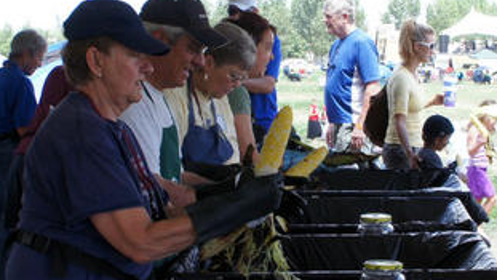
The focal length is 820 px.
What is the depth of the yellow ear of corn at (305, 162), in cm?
266.4
